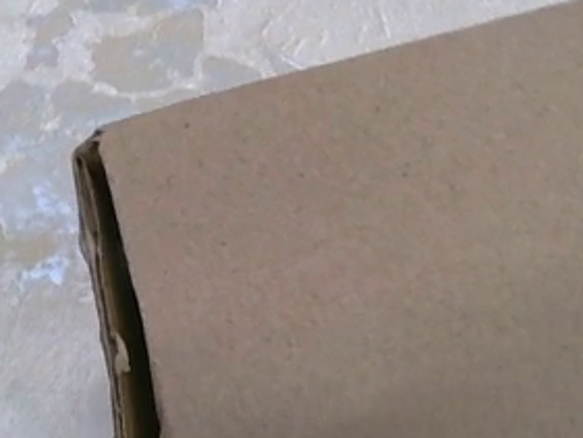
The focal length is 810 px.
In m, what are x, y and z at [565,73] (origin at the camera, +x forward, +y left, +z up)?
(0.087, -0.028, 0.015)

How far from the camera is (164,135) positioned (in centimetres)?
8.6

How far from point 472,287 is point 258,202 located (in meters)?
0.02

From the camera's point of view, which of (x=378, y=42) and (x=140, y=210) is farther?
(x=378, y=42)

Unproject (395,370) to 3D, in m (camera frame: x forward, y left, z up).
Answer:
(0.073, -0.009, -0.014)

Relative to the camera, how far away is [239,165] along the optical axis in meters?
0.08

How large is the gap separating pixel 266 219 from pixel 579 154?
0.103 feet

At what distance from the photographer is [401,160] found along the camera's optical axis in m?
0.08

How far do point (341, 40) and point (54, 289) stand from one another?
9.3 cm

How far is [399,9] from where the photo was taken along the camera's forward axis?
211 millimetres

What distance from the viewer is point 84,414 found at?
16.9 centimetres

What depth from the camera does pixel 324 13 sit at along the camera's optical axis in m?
0.21

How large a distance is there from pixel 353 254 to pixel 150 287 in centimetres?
2.0

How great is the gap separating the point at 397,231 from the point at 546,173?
0.052 feet

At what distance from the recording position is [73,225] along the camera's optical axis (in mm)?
184

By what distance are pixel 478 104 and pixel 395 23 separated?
129 millimetres

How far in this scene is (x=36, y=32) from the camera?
0.659ft

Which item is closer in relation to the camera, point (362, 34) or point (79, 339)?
point (79, 339)

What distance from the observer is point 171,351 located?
75 mm

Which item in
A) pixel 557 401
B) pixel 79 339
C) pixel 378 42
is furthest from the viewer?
pixel 378 42

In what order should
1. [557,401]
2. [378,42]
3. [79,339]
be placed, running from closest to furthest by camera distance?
1. [557,401]
2. [79,339]
3. [378,42]

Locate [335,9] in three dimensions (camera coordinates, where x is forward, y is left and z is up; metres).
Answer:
(0.210, -0.010, 0.052)
